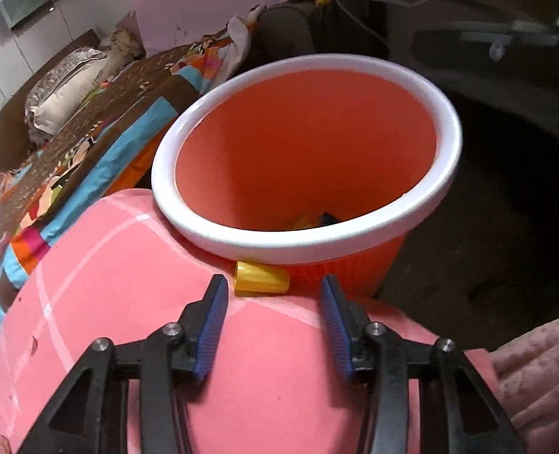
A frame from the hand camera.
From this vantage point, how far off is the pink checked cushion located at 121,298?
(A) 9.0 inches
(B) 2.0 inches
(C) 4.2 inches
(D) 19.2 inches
C
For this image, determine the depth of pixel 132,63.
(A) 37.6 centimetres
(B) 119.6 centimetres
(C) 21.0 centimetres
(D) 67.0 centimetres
B
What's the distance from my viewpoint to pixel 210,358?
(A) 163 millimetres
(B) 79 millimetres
B
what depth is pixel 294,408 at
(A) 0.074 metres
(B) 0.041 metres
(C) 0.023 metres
A
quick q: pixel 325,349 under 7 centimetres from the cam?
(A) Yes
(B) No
B
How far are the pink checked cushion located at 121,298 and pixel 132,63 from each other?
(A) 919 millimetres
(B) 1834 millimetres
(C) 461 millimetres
B
